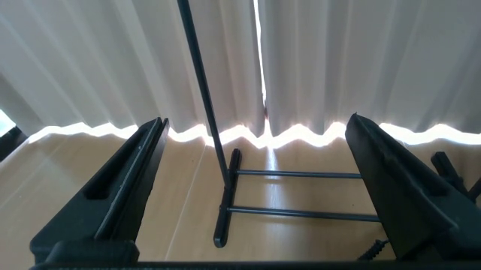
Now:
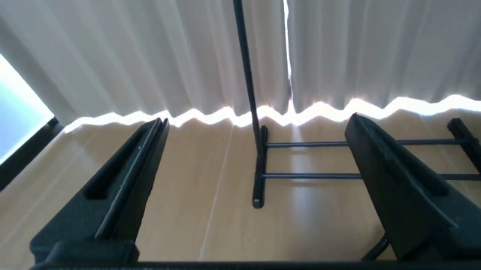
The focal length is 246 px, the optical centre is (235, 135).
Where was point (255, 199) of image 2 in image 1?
[216, 237]
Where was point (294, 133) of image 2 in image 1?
[269, 159]
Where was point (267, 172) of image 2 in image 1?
[234, 205]
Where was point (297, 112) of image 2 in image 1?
[273, 134]
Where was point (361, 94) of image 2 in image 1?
[343, 117]
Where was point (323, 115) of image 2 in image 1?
[302, 138]
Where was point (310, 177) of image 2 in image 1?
[280, 213]
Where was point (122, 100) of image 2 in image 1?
[88, 110]
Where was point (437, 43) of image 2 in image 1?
[424, 72]
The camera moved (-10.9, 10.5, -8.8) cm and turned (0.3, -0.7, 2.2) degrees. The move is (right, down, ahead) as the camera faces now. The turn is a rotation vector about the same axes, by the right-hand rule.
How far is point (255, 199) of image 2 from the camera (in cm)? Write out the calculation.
Match in image 1: (216, 237)
Lens distortion: small
Corrected for the turn = (216, 237) rotated by (-0.3, 0.7, -2.2) degrees = (223, 239)
Shift in y = 239 − 199 = 40 px
Pixels from centre = 239 − 135 = 104 px
Depth = (focal length × move down − pixels from centre × move ahead) ÷ shift = (246 × 10.5 − 104 × (-8.8)) ÷ 40 = (2583 − (-915.2)) ÷ 40 = 3498.2 ÷ 40 = 87.5 cm
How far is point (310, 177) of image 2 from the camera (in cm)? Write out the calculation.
Match in image 1: (280, 213)
Lens distortion: small
Corrected for the turn = (280, 213) rotated by (-0.3, 0.7, -2.2) degrees = (286, 213)
Shift in y = 213 − 177 = 36 px
Pixels from centre = 213 − 135 = 78 px
Depth = (focal length × move down − pixels from centre × move ahead) ÷ shift = (246 × 10.5 − 78 × (-8.8)) ÷ 36 = (2583 − (-686.4)) ÷ 36 = 3269.4 ÷ 36 = 90.8 cm
